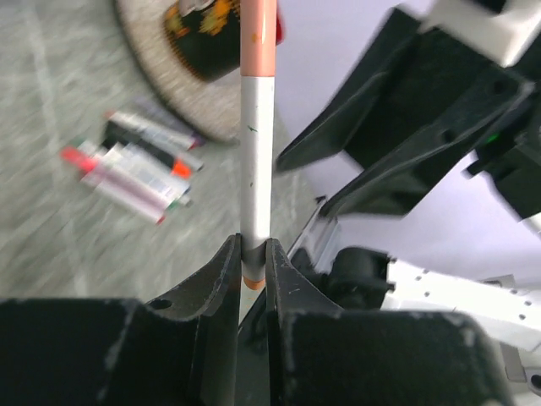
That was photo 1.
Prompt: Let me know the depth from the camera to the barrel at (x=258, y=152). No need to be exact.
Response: The depth is 13 centimeters.

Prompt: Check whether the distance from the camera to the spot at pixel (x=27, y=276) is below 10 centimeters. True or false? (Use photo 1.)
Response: false

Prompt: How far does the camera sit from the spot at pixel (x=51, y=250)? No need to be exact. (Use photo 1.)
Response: About 24 centimeters.

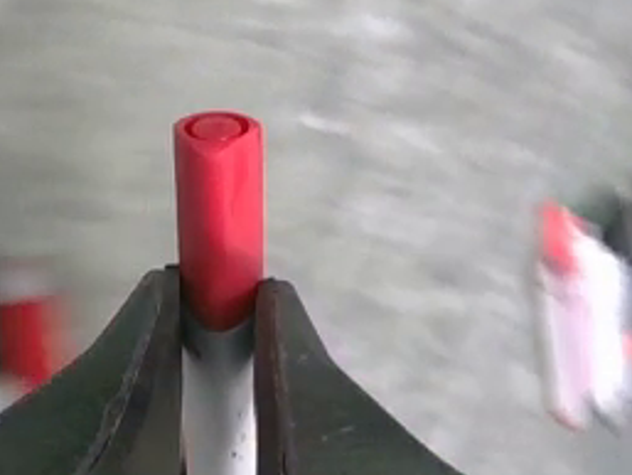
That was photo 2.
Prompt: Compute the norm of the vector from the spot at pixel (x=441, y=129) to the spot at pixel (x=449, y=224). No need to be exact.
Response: It comes to 4 centimeters.

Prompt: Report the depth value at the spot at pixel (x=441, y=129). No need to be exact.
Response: Roughly 34 centimeters from the viewpoint.

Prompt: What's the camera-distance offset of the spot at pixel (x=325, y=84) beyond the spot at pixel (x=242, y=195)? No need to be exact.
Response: My estimate is 15 centimeters.

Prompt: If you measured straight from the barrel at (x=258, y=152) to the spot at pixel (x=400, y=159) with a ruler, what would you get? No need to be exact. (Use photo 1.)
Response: About 9 centimeters.

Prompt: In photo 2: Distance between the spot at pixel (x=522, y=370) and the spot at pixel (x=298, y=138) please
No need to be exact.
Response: I'd say 19 centimeters.

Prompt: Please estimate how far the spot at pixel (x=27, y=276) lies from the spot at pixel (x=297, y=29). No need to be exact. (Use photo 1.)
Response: Around 58 centimeters.

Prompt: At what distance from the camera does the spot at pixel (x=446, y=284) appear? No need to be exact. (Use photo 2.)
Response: Maybe 36 centimeters.

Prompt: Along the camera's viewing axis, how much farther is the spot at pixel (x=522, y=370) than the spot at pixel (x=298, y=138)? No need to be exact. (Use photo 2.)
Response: It's 14 centimeters deeper.

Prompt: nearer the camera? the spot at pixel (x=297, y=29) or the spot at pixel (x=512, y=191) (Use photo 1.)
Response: Should be the spot at pixel (x=512, y=191).

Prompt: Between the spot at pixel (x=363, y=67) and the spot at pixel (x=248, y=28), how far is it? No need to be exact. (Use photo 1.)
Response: Straight line: 11 centimeters.

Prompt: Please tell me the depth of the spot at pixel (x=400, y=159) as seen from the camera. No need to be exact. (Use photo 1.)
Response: 18 centimeters.

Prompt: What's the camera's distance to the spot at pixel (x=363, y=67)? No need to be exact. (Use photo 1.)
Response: Roughly 20 centimeters.

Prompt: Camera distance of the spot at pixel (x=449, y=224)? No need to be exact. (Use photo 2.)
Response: Estimated at 35 centimeters.

